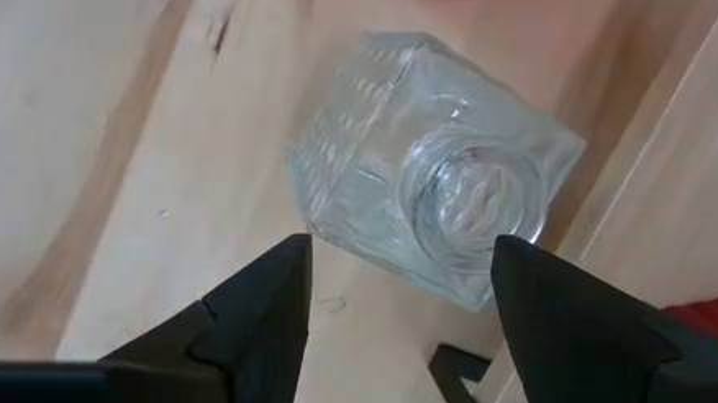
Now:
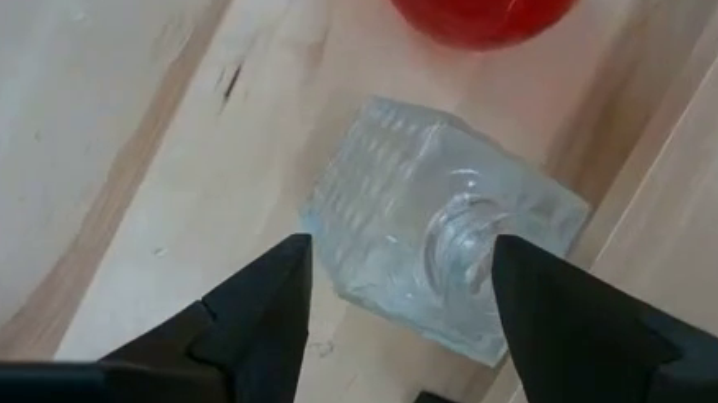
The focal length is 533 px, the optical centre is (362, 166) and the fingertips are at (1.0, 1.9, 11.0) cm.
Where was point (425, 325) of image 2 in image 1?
[409, 268]
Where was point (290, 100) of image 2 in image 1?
[284, 47]
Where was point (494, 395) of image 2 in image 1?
[503, 357]
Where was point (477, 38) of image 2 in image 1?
out of view
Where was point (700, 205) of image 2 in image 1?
out of view
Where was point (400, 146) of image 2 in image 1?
[379, 75]
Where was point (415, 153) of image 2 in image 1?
[391, 79]
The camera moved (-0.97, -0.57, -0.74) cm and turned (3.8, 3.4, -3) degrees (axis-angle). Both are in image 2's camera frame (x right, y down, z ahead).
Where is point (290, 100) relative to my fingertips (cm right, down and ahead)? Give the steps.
Match in image 1: (284, 47)
Lens distortion: small
Without the rotation = (284, 47) rotated by (-3.8, -3.4, 3) degrees = (258, 78)
Parallax in x = 258 - 290 = -32 px
Pixels from centre = 258 - 362 = -104 px
Depth = (focal length × move right - pixels from centre × move ahead) / parallax = (533 × (-0.97) - (-104) × (-0.74)) / (-32) = (-517.01 - 76.96) / (-32) = -593.97 / (-32) = 18.6 cm
Right of the camera = (x - centre x) × depth / focal length = (290 - 362) × 18.6 / 533 = -2.5 cm
Down from the camera = (y - centre y) × depth / focal length = (100 - 166) × 18.6 / 533 = -2.3 cm
Offset = (right, down, depth) - fingertips = (-2.5, -2.3, 18.6) - (1.0, 1.9, 11.0) = (-3.5, -4.2, 7.6) cm
If I closed now, would that point be between the fingertips? no
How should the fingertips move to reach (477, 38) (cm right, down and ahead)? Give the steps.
Match in image 1: out of view, so can't triangulate
Depth by eye ≈ 16.3 cm
Right of the camera = (x - centre x) × depth / focal length = (477 - 362) × 16.3 / 533 = 3.5 cm
Down from the camera = (y - centre y) × depth / focal length = (38 - 166) × 16.3 / 533 = -3.9 cm
Offset = (right, down, depth) - fingertips = (3.5, -3.9, 16.3) - (1.0, 1.9, 11.0) = (2.5, -5.8, 5.3) cm
If I closed now, would that point be between the fingertips? no
